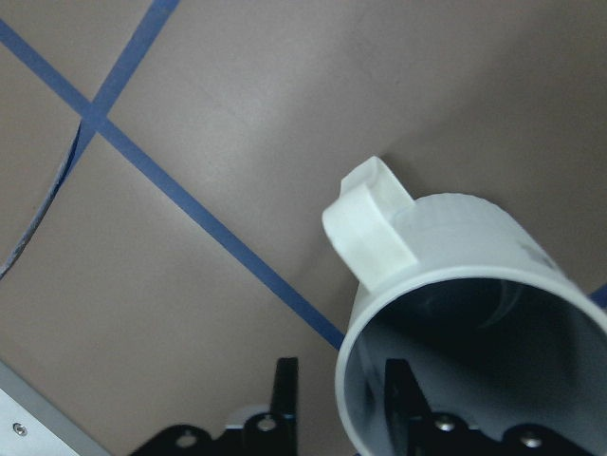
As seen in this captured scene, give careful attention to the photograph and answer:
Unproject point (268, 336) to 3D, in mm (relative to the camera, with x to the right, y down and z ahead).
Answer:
(-22, 61, 246)

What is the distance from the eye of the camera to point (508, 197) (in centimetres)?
19.6

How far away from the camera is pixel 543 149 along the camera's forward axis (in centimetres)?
18.7

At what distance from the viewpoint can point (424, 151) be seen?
7.77 inches

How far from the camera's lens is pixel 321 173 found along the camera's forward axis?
21.0 cm

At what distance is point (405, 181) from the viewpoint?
0.667ft

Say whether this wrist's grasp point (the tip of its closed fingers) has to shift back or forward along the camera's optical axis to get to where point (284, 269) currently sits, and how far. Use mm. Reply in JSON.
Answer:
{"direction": "forward", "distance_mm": 70}

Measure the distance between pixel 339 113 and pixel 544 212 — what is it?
0.335 feet

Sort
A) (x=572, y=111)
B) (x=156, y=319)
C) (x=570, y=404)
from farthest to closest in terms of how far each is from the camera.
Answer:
1. (x=156, y=319)
2. (x=572, y=111)
3. (x=570, y=404)

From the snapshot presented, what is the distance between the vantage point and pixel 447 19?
17.9 cm

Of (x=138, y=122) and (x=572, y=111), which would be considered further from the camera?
(x=138, y=122)

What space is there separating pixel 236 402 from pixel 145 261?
0.331 ft

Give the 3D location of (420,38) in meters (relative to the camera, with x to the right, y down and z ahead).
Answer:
(0.047, -0.079, 0.183)

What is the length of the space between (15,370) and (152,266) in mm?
142

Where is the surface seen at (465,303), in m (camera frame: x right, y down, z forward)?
(0.076, 0.037, 0.211)

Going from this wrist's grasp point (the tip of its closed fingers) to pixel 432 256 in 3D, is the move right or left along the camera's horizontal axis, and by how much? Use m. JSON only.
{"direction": "right", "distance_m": 0.024}

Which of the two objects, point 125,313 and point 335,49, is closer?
point 335,49

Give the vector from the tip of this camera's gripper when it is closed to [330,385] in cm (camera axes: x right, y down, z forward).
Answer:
(0.1, 3.1, 8.7)

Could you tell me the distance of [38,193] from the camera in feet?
0.80

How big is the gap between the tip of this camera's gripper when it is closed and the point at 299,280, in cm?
7.8

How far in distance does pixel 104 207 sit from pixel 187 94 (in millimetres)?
81

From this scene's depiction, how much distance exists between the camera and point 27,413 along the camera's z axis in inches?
11.61

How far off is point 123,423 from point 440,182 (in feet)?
0.83

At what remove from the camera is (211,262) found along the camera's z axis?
0.24 metres

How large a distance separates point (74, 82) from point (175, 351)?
0.519 ft

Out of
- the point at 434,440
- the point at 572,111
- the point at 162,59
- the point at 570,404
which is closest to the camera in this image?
the point at 434,440

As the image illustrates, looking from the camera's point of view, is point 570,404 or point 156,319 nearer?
point 570,404
